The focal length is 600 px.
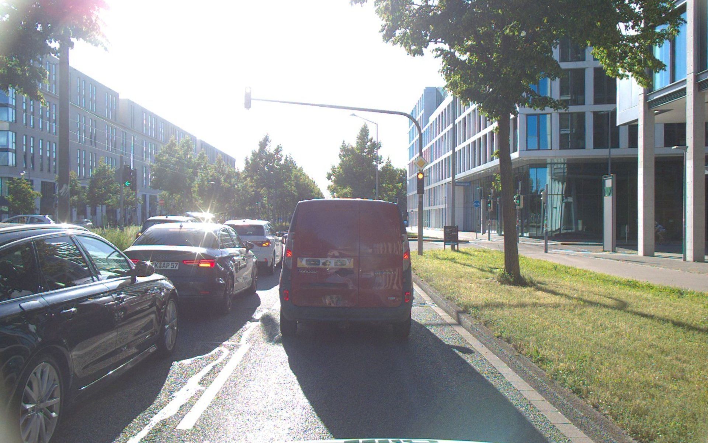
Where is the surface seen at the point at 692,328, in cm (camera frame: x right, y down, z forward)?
(451, 143, 806)

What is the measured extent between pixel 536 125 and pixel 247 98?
32.7 metres

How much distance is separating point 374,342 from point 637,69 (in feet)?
28.4

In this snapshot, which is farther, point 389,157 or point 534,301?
point 389,157

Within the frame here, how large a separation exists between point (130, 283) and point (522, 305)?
6.48 meters

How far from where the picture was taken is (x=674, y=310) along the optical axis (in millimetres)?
9695

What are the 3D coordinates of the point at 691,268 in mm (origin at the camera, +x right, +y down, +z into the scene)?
(11321, 1653, 20343)

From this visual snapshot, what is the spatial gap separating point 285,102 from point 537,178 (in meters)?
35.9

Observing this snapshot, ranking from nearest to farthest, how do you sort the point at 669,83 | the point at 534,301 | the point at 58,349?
the point at 58,349
the point at 534,301
the point at 669,83

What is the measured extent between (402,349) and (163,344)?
2745 millimetres

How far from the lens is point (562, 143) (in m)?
49.2

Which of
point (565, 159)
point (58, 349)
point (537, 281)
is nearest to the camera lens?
point (58, 349)

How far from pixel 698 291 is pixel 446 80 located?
7.49 m

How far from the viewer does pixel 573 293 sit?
11873 mm

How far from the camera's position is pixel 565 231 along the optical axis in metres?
53.5

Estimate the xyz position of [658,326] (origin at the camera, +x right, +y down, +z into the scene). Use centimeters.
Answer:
(406, 140, 809)

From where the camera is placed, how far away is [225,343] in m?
7.35

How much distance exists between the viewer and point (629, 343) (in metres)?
6.94

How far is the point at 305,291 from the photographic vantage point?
7205 millimetres

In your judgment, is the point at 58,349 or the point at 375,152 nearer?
the point at 58,349

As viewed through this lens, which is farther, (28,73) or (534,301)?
(28,73)

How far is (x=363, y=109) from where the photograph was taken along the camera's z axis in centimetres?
2354

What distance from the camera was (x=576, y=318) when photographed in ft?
29.0
